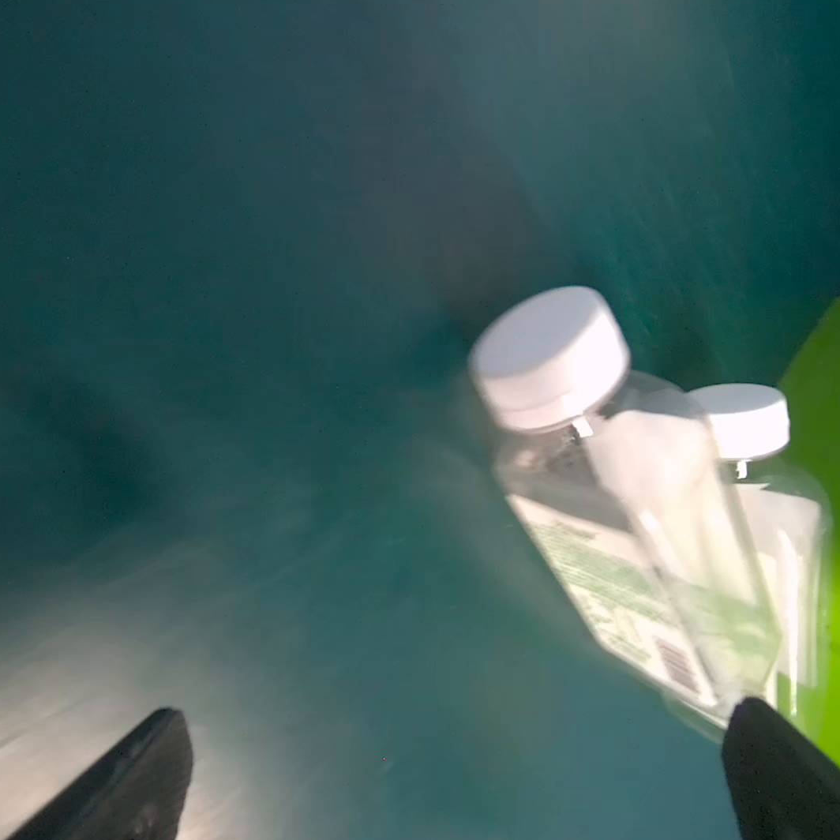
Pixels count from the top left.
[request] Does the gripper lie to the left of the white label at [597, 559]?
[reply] Yes
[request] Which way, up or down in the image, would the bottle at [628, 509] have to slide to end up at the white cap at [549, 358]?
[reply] Up
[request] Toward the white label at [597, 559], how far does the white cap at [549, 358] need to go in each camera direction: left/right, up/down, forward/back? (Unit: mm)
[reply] Right: 20mm, then down: 56mm, then forward: 26mm
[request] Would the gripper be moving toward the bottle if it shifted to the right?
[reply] Yes
